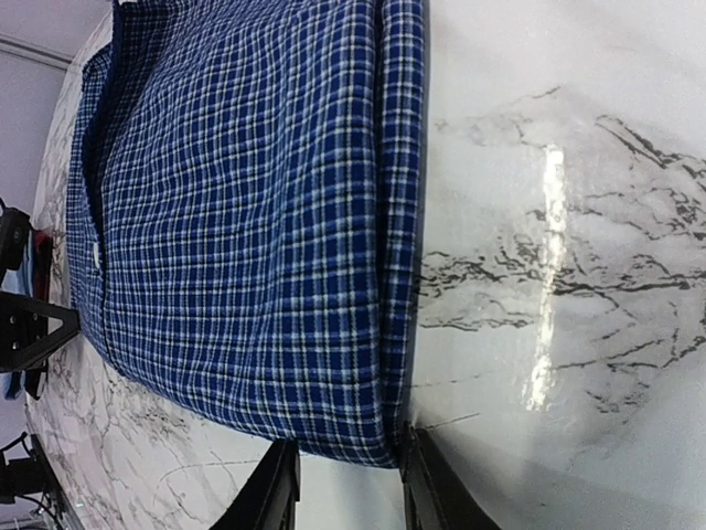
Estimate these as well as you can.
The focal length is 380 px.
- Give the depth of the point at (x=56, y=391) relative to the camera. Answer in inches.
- 13.3 inches
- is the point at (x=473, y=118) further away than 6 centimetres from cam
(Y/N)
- Y
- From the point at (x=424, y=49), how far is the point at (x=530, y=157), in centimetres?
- 4.9 centimetres
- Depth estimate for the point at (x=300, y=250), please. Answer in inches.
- 4.1 inches
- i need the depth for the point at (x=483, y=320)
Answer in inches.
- 3.5 inches
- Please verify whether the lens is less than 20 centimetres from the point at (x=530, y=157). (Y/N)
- Y
